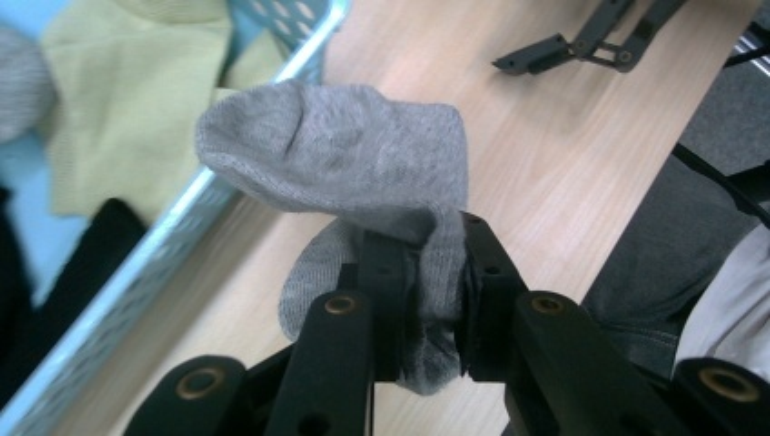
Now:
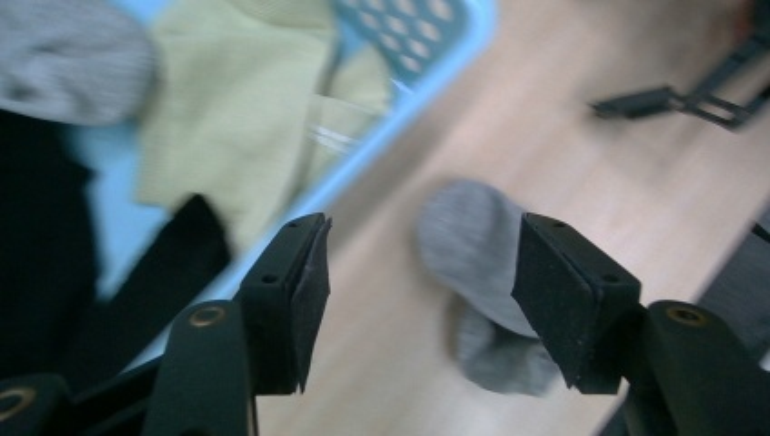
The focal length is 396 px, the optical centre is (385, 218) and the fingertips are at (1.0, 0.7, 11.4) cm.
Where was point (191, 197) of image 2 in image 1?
[107, 202]
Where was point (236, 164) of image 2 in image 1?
[148, 165]
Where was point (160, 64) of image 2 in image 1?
[52, 76]
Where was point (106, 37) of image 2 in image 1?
out of view
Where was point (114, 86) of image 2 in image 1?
[6, 103]
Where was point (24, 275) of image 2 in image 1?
out of view
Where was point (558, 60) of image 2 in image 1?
[461, 23]
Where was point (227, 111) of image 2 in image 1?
[131, 114]
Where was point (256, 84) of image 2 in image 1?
[157, 84]
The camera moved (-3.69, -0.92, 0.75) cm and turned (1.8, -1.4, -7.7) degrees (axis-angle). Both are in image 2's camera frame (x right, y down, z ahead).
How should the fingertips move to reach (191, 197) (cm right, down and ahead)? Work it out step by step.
Match in image 1: (107, 202)
Lens distortion: small
Corrected for the turn = (107, 202) rotated by (-1.8, 1.4, 7.7) degrees = (125, 179)
Shift in x = 125 - 191 = -66 px
Pixels from centre = 125 - 385 = -260 px
Depth = (focal length * move right - pixels from centre * move ahead) / shift = (396 * (-3.69) - (-260) * 0.75) / (-66) = (-1461.24 - (-195)) / (-66) = -1266.24 / (-66) = 19.2 cm
Right of the camera = (x - centre x) * depth / focal length = (191 - 385) * 19.2 / 396 = -9.4 cm
Down from the camera = (y - centre y) * depth / focal length = (197 - 218) * 19.2 / 396 = -1.0 cm
From the fingertips = (right, down, depth) - fingertips = (-9.4, -1.0, 19.2) - (1.0, 0.7, 11.4) = (-10.4, -1.7, 7.8) cm
Between the fingers? no
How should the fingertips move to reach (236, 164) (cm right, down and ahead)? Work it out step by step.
Match in image 1: (148, 165)
Lens distortion: small
Corrected for the turn = (148, 165) rotated by (-1.8, 1.4, 7.7) degrees = (170, 148)
Shift in x = 170 - 236 = -66 px
Pixels from centre = 170 - 385 = -215 px
Depth = (focal length * move right - pixels from centre * move ahead) / shift = (396 * (-3.69) - (-215) * 0.75) / (-66) = (-1461.24 - (-161.25)) / (-66) = -1299.99 / (-66) = 19.7 cm
Right of the camera = (x - centre x) * depth / focal length = (236 - 385) * 19.7 / 396 = -7.4 cm
Down from the camera = (y - centre y) * depth / focal length = (164 - 218) * 19.7 / 396 = -2.7 cm
From the fingertips = (right, down, depth) - fingertips = (-7.4, -2.7, 19.7) - (1.0, 0.7, 11.4) = (-8.4, -3.4, 8.3) cm
Between the fingers? no
